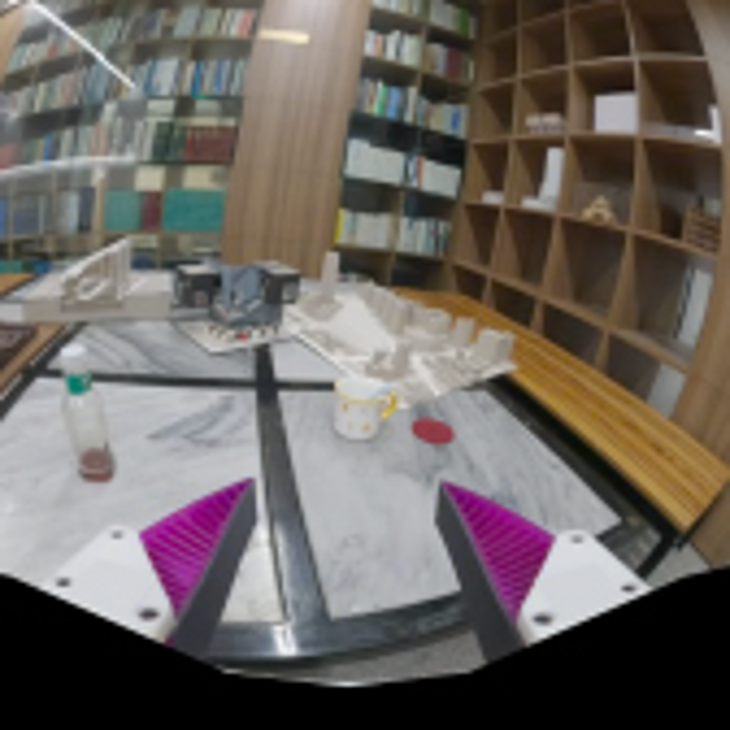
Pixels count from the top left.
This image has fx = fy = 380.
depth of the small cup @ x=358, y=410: 66.5 cm
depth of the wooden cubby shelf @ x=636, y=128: 114.8 cm
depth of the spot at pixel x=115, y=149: 181.9 cm
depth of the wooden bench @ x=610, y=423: 107.1 cm
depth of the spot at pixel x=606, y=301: 206.9 cm
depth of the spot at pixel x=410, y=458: 67.3 cm
